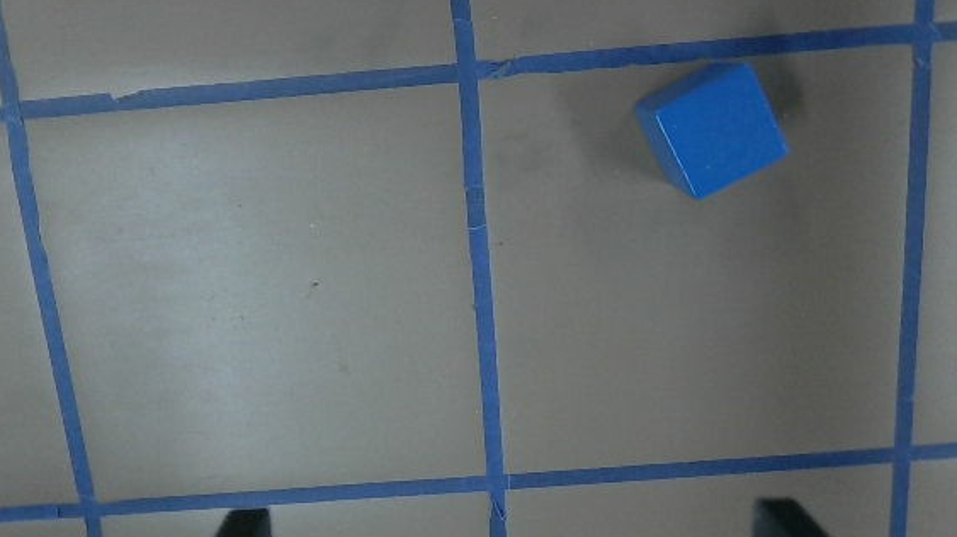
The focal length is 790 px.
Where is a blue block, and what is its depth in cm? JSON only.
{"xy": [713, 130], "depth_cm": 36.9}
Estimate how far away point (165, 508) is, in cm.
47.1
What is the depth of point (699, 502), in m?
0.464
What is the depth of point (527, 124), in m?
0.418
